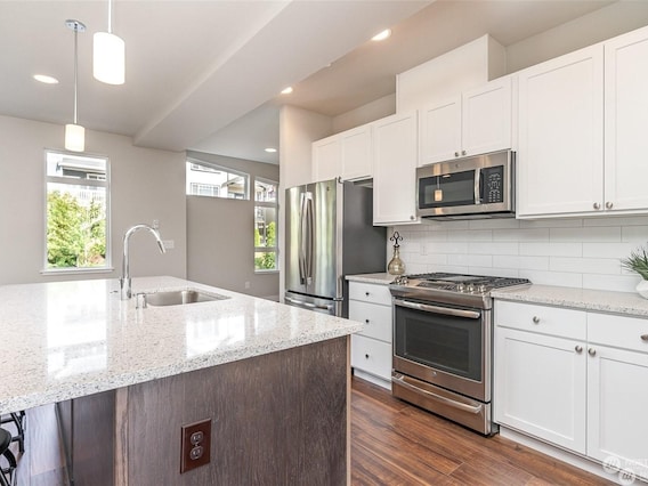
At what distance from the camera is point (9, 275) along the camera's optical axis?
13.5 ft

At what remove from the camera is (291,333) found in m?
1.17

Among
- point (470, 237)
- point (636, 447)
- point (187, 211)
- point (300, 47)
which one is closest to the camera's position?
point (636, 447)

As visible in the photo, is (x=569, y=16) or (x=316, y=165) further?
(x=316, y=165)

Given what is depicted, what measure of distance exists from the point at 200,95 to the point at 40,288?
1.94 meters

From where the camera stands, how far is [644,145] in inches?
73.6

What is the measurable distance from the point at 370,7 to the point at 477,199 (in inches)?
54.2

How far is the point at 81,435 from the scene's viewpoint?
1.34m

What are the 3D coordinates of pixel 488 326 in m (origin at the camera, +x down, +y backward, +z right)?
(0.51, -2.18, 1.01)

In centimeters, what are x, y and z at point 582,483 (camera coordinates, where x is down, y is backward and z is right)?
(119, -176, 128)

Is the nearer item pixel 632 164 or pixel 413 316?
pixel 632 164

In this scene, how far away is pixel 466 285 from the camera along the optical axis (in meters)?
2.33

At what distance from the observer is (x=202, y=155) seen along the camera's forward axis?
6.26m

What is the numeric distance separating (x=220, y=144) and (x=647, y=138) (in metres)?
5.16

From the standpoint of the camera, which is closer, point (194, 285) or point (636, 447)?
point (636, 447)

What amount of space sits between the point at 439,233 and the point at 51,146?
457 centimetres

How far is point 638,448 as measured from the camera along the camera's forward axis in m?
1.66

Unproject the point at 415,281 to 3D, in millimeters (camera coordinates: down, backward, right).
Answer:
(284, -2655, 683)

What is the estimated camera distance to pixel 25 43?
257 centimetres

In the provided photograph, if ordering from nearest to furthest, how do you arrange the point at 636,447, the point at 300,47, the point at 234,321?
the point at 234,321 < the point at 636,447 < the point at 300,47

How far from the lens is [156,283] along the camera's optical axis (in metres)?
2.72

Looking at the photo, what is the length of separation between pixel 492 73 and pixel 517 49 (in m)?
0.33

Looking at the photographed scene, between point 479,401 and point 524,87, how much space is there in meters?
2.01
